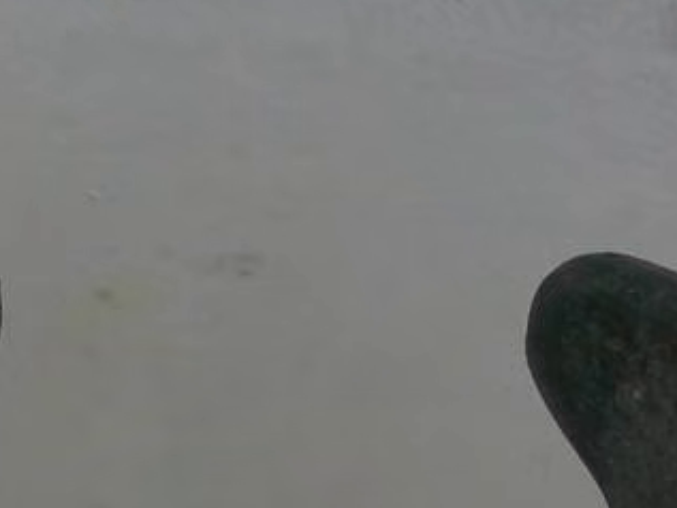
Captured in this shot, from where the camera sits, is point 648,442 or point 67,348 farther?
point 67,348

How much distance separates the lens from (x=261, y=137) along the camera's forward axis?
39.5cm

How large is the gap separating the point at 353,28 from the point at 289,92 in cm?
3.9

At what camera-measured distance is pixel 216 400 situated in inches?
18.27

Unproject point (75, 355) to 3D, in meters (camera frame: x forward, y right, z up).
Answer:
(0.446, -0.137, -0.054)

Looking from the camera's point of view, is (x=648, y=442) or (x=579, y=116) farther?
(x=579, y=116)

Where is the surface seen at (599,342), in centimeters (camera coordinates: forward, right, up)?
(9.5, 2.6, -0.9)

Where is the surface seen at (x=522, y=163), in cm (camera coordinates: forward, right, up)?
(40.7, 8.2, 4.1)

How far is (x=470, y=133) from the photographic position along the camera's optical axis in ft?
1.310

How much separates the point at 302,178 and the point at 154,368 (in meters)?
0.132

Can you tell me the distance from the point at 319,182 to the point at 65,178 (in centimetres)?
12.0

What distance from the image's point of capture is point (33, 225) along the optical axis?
1.344ft

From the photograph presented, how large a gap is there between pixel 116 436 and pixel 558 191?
263mm

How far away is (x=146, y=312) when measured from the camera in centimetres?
43.6

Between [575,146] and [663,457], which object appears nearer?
[663,457]

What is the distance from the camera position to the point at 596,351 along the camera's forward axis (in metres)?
0.095

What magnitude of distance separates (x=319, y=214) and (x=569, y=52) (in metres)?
0.130

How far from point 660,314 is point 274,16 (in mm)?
307

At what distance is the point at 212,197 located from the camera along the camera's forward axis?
16.04 inches

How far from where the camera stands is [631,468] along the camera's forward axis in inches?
3.59

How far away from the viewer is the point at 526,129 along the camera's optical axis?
39.9cm
